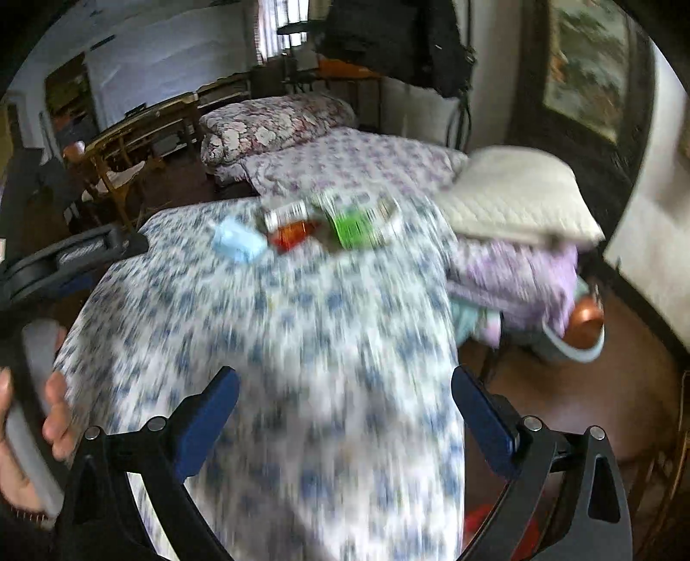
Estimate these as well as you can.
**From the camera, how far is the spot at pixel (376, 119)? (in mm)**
1520

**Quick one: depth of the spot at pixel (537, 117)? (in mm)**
657

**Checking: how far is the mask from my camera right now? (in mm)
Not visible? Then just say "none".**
271

